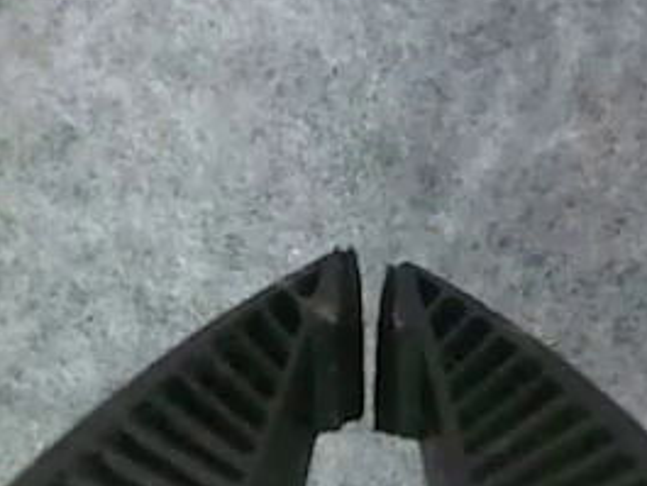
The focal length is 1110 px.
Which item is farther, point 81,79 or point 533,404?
point 81,79

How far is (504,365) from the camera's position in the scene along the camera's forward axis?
0.112 metres

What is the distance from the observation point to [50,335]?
160mm

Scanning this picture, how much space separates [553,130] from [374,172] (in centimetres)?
2.6

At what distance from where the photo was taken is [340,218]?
0.156m

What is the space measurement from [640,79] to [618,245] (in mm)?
23

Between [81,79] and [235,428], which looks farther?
[81,79]

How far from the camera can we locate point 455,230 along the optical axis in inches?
6.11

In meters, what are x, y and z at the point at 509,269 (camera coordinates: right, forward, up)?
(0.026, 0.155, -0.004)

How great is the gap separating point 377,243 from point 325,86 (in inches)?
0.91

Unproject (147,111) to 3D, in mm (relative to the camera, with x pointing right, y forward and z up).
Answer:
(-24, 156, 18)

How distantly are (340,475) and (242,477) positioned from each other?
6.2 cm

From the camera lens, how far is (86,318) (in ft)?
0.524

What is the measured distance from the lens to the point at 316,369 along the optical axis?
11.7 centimetres

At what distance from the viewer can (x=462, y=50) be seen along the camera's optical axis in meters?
0.152

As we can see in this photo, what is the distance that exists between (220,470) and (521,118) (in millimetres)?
73

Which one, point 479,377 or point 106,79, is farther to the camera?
point 106,79

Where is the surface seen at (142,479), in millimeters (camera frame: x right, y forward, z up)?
(-15, 97, -19)

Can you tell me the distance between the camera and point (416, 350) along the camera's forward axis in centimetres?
11.6

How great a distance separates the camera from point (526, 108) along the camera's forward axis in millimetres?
152

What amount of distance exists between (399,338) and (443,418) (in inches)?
0.63
